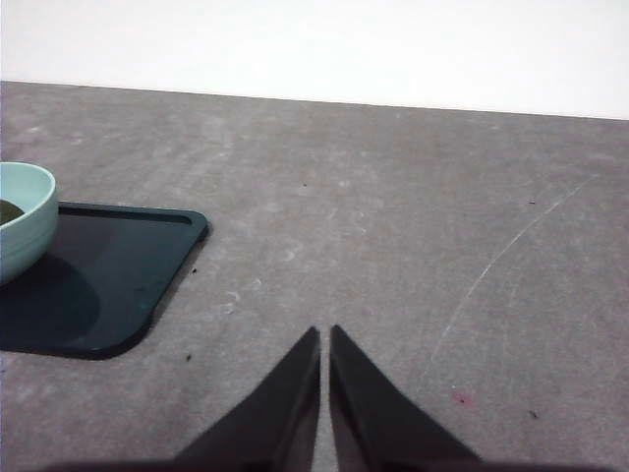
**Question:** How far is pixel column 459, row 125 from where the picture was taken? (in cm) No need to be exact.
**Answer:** Roughly 61 centimeters from the viewpoint.

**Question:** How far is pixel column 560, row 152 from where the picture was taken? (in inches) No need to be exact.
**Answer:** The camera is 21 inches from pixel column 560, row 152.

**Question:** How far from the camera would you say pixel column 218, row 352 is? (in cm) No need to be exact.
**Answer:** Its depth is about 27 centimeters.

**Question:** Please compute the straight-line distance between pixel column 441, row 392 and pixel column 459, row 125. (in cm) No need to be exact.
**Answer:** roughly 45 centimeters

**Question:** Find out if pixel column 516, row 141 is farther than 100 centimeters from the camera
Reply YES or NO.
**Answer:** NO

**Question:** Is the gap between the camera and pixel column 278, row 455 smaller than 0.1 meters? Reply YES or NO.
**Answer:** YES

